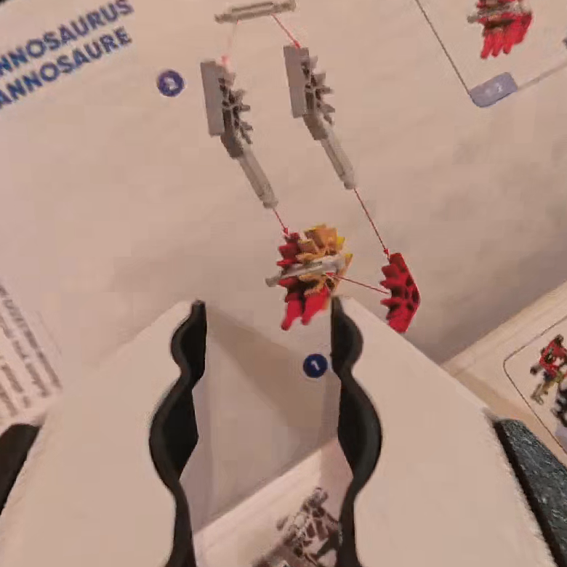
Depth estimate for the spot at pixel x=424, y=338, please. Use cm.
approximately 17.4 cm

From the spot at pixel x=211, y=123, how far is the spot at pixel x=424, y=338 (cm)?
approximately 8.6 cm

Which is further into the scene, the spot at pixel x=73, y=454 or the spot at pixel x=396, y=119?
the spot at pixel x=396, y=119

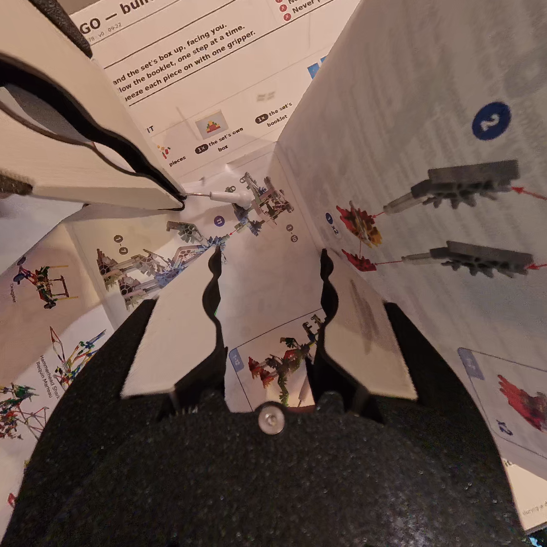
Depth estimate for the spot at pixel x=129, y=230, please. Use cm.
approximately 14.4 cm

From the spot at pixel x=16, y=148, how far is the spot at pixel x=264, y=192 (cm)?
approximately 11.2 cm

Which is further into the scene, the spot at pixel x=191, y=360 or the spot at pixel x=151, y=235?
the spot at pixel x=151, y=235

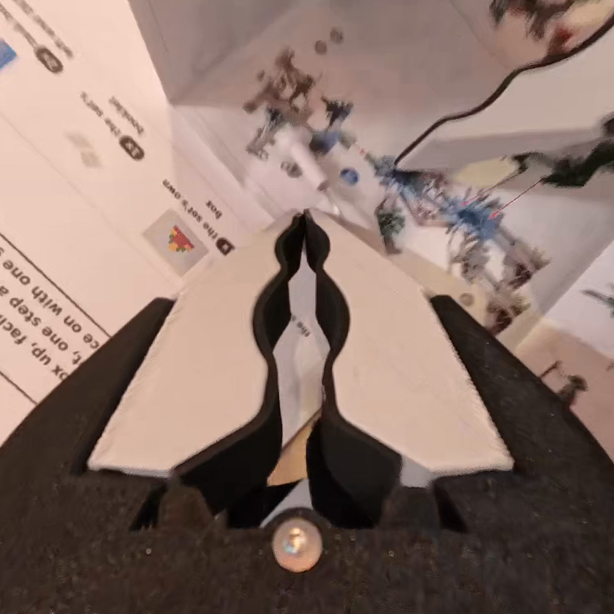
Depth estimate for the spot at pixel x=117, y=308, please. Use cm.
approximately 14.2 cm

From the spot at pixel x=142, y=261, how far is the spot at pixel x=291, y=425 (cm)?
approximately 7.6 cm

